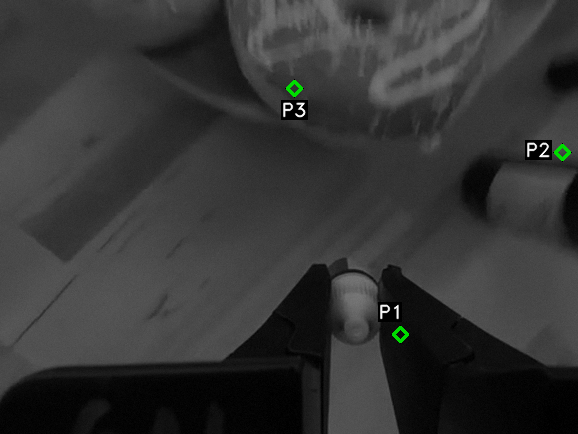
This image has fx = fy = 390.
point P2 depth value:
17.3 cm.
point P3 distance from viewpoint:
10.5 cm.
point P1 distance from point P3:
6.8 cm.
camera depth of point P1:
7.9 cm.
